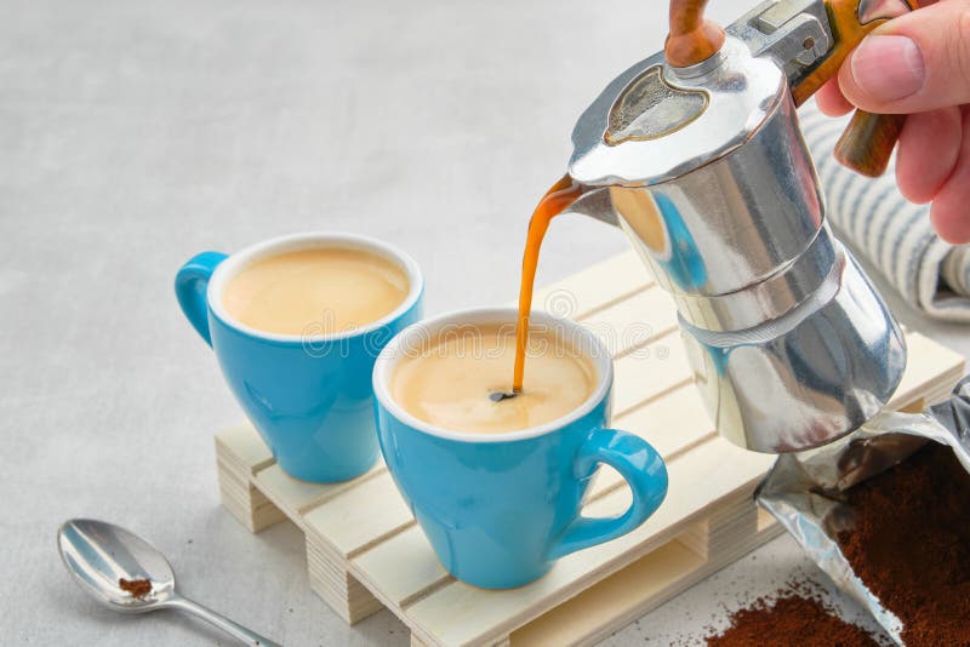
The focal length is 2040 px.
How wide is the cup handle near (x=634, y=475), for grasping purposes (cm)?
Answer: 2.4 cm.
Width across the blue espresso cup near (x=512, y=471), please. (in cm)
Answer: 7.4 cm.
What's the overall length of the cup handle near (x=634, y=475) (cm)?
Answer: 3.9 cm.
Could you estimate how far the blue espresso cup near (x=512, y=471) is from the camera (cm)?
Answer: 53.3 cm.
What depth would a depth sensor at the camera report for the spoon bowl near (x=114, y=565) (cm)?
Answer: 60.6 cm.
